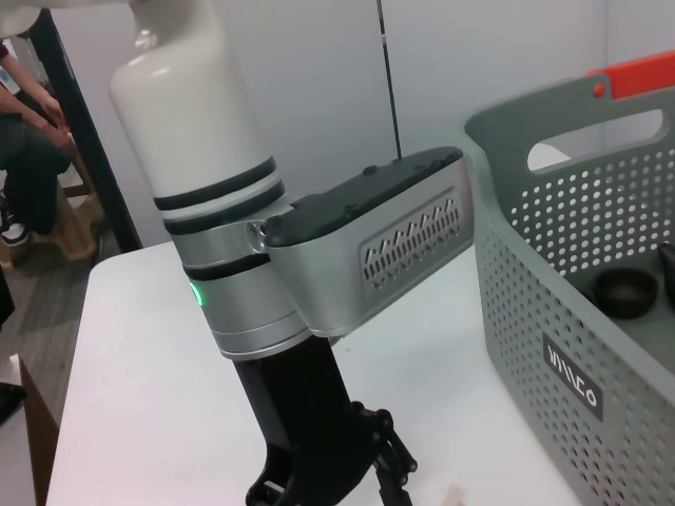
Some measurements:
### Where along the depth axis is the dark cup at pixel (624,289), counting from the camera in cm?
52.6 cm

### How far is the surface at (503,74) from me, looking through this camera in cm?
87.2 cm

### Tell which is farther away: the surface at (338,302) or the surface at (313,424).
The surface at (313,424)

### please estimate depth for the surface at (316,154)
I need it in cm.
90.4 cm

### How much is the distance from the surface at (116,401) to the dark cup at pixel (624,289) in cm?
43.6 cm

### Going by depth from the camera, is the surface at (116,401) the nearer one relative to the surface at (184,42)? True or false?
False

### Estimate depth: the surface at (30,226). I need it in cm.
223.6 cm

